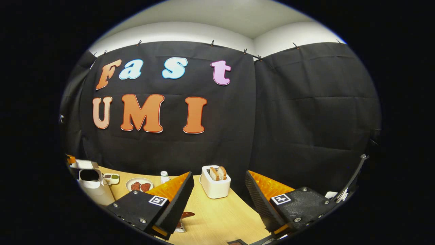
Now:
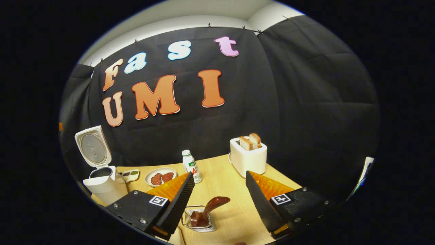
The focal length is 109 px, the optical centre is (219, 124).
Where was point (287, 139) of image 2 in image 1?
[255, 168]
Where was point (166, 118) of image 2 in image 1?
[148, 135]
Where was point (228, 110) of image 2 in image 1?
[205, 138]
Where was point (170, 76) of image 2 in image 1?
[159, 95]
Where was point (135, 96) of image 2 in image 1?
[124, 107]
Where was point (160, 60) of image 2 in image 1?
[154, 74]
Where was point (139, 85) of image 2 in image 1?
[129, 97]
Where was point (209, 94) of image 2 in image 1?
[192, 121]
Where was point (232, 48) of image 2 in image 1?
[224, 75]
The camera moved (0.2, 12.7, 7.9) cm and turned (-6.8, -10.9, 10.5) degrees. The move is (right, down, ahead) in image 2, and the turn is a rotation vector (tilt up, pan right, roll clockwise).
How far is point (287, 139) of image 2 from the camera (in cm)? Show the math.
Same point in image 1: (255, 168)
Lens distortion: too large to triangulate
Depth by eye: about 72.6 cm
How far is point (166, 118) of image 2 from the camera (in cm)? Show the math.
Same point in image 1: (148, 135)
Lens distortion: too large to triangulate
Depth by eye: about 65.6 cm
